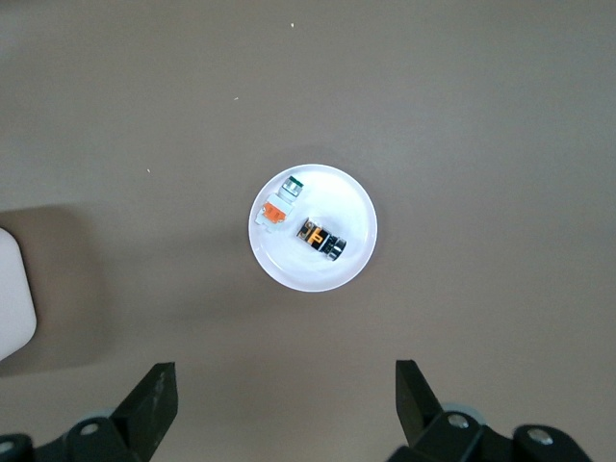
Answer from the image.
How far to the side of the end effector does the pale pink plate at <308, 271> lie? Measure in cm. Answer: 1.2cm right.
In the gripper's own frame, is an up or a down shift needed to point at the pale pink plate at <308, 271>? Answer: Down.
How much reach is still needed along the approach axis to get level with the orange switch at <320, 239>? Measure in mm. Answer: Around 358mm.
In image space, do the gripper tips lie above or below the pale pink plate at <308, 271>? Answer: Below.
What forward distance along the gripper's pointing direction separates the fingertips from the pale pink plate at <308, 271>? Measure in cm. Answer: Around 39.1cm.
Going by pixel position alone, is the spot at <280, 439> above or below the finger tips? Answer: Below.
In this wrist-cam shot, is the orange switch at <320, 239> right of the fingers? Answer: Yes.
